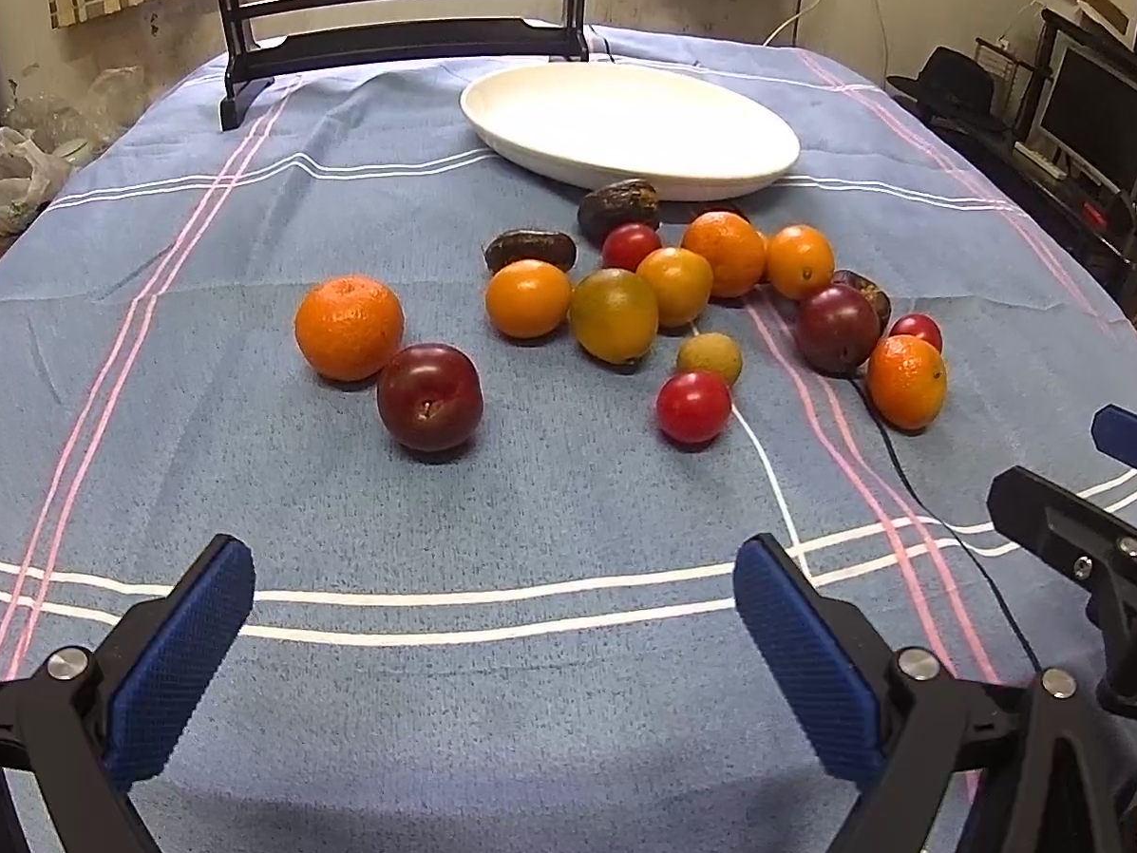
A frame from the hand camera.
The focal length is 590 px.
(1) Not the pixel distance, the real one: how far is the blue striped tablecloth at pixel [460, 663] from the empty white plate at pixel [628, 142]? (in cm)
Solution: around 37.9 cm
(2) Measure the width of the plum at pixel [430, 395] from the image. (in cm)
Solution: around 3.6 cm
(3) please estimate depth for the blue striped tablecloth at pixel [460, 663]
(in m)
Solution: around 0.158 m
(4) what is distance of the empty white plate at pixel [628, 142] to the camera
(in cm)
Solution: around 40.8 cm
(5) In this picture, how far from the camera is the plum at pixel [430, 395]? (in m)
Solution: around 0.197 m
